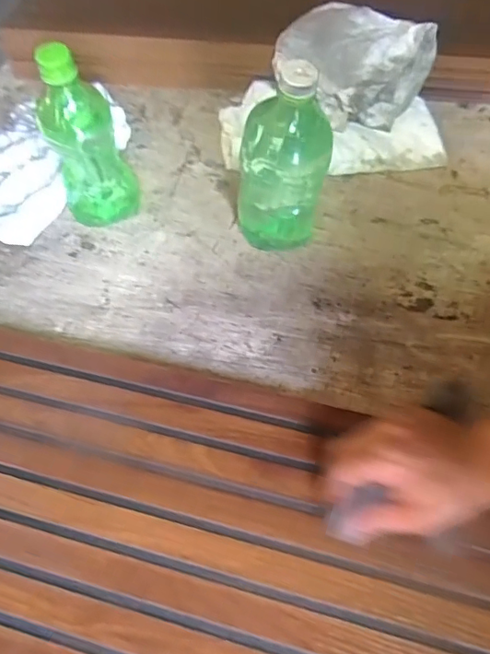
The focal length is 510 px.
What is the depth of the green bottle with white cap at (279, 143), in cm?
48.2
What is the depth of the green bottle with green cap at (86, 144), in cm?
51.3
